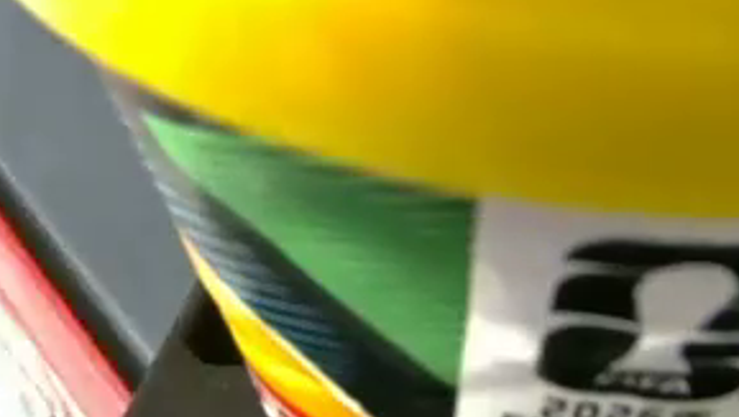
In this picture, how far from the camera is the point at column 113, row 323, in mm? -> 272
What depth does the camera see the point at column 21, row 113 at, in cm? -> 32.0
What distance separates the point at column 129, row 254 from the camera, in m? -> 0.283
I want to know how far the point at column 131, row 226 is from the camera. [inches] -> 11.4
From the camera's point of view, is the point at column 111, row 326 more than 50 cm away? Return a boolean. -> false
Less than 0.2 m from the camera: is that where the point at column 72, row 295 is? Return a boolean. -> false
